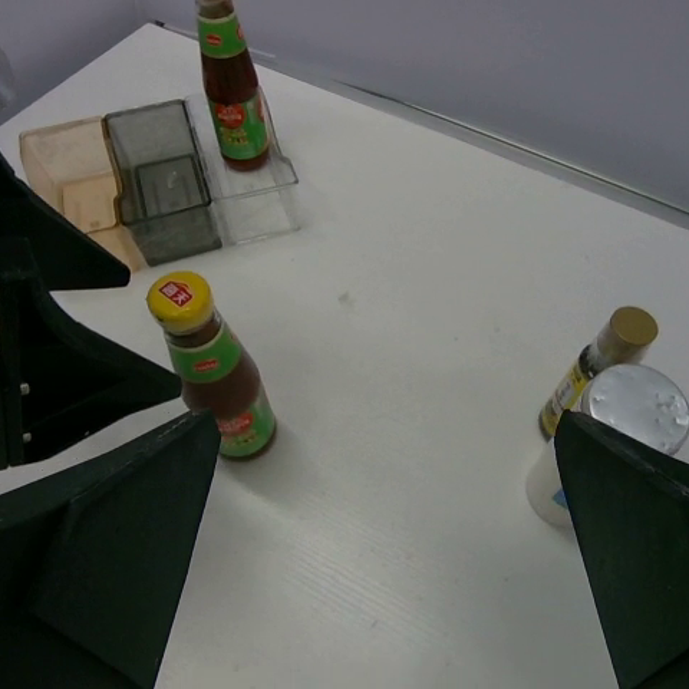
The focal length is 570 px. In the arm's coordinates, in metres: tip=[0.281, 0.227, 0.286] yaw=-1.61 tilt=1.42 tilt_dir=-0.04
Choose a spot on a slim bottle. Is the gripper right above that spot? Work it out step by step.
Slim bottle: at (622, 343)
Going straight down, the gripper lands at: (380, 594)
Error right in the picture ~ 0.141 m
Error up in the picture ~ 0.116 m
Picture right, in the arm's axes = (cos(yaw), sin(yaw)) = (cos(-1.61), sin(-1.61)) = (-0.039, -0.999)
Picture up, in the arm's axes = (-sin(yaw), cos(yaw)) = (0.999, -0.039)
Move = error right * picture right + error up * picture up = 0.141 * (-0.039, -0.999) + 0.116 * (0.999, -0.039) = (0.110, -0.145) m
Target = tip + move = (0.281, 0.227) + (0.110, -0.145) = (0.391, 0.082) m
Length of the move = sqrt(0.110**2 + (-0.145)**2) = 0.182 m
Lined up (within 0.02 m)? 0.182 >= 0.02, so no
